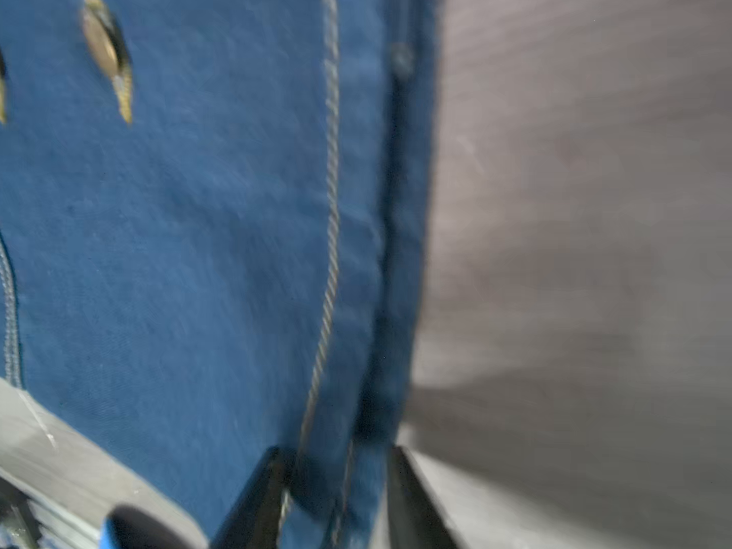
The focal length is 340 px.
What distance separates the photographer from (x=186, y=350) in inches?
4.37

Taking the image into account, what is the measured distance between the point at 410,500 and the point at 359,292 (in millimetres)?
43

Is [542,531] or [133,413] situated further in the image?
[133,413]

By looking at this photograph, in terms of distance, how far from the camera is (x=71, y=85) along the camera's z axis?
0.313 ft

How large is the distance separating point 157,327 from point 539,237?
0.118 m

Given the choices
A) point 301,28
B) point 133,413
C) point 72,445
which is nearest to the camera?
point 301,28

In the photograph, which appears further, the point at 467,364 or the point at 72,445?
the point at 72,445

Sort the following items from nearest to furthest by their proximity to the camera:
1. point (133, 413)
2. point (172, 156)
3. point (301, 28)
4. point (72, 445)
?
point (301, 28) → point (172, 156) → point (133, 413) → point (72, 445)

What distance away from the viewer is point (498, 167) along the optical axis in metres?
0.071

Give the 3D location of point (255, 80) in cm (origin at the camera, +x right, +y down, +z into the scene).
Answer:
(-2.4, -3.9, 7.2)

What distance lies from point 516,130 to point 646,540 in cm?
9.1

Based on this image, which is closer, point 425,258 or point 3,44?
point 425,258

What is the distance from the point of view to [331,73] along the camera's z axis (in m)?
0.068

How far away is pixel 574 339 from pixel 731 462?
34 millimetres

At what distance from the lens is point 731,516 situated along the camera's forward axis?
0.076m

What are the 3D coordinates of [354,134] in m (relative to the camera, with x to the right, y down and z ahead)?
(-0.003, -0.028, 0.071)

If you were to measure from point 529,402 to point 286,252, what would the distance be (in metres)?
0.068

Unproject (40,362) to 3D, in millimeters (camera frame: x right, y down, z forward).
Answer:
(-171, 43, 165)

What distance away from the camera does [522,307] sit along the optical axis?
0.257 ft

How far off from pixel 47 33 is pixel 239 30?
0.074 m

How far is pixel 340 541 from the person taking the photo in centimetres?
11.3

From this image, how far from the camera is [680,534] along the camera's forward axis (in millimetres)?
81

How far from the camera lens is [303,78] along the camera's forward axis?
6.9cm
